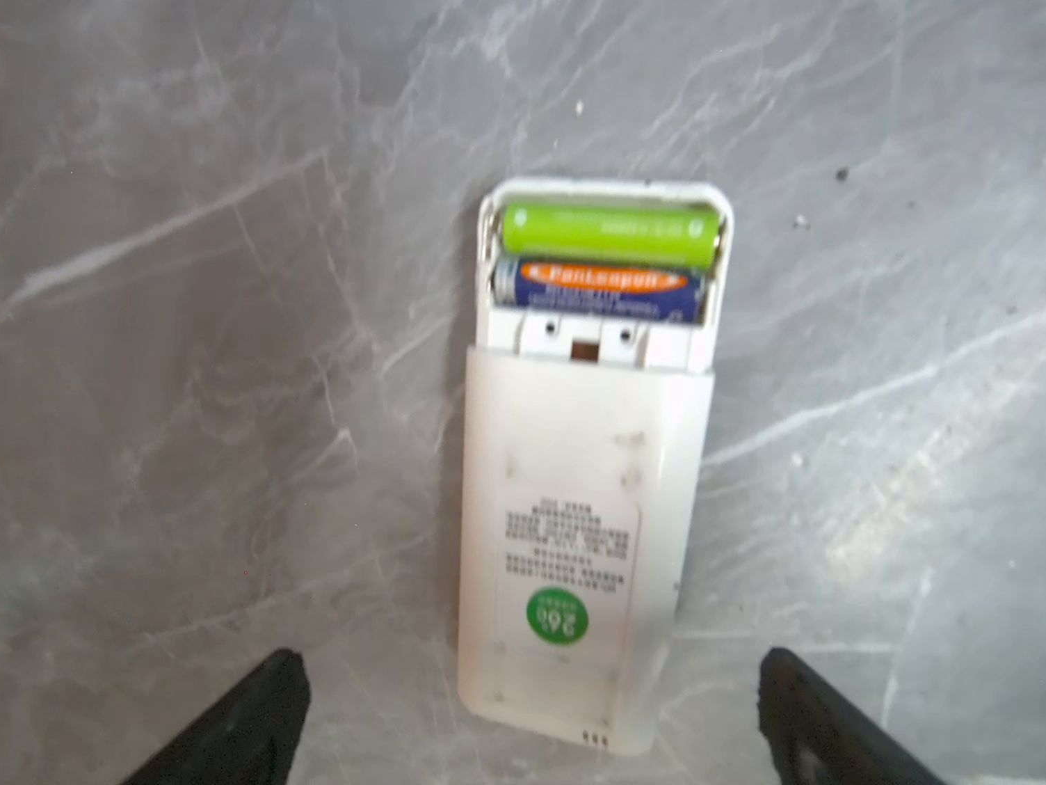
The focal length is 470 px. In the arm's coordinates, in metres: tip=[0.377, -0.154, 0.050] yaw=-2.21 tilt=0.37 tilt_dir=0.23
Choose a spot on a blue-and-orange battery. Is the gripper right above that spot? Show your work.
Blue-and-orange battery: at (649, 294)
Where the gripper would land: (553, 612)
Error right in the image: about 0.019 m
Error up in the image: about 0.070 m
Image right, in the arm's axes = (cos(yaw), sin(yaw)) = (cos(-2.21), sin(-2.21)) = (-0.597, -0.803)
Image up, in the arm's axes = (-sin(yaw), cos(yaw)) = (0.803, -0.597)
Move = error right * image right + error up * image up = 0.019 * (-0.597, -0.803) + 0.070 * (0.803, -0.597) = (0.045, -0.057) m
New position = tip + move = (0.377, -0.154) + (0.045, -0.057) = (0.422, -0.211) m
Length of the move = sqrt(0.045^2 + (-0.057)^2) = 0.073 m
Lined up (within 0.02 m)? 0.073 >= 0.02, so no
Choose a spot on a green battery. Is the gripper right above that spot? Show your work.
Green battery: at (556, 230)
Where the gripper would land: (553, 612)
Error right in the image: about -0.001 m
Error up in the image: about 0.083 m
Image right, in the arm's axes = (cos(yaw), sin(yaw)) = (cos(-2.21), sin(-2.21)) = (-0.597, -0.803)
Image up, in the arm's axes = (-sin(yaw), cos(yaw)) = (0.803, -0.597)
Move = error right * image right + error up * image up = -0.001 * (-0.597, -0.803) + 0.083 * (0.803, -0.597) = (0.067, -0.049) m
New position = tip + move = (0.377, -0.154) + (0.067, -0.049) = (0.444, -0.203) m
Length of the move = sqrt(0.067^2 + (-0.049)^2) = 0.083 m
Lined up (within 0.02 m)? 0.083 >= 0.02, so no
